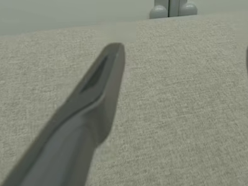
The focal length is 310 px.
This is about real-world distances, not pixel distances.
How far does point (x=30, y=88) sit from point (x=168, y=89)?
10.5 cm
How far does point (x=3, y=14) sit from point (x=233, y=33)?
46.6 cm
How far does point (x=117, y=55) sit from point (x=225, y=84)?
15.7 cm
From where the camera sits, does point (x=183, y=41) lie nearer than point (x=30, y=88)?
no
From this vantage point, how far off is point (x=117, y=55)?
10.0 cm
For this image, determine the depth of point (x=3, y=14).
60.3 cm
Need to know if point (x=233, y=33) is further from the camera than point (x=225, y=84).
yes
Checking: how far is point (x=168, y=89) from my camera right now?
23.4 cm
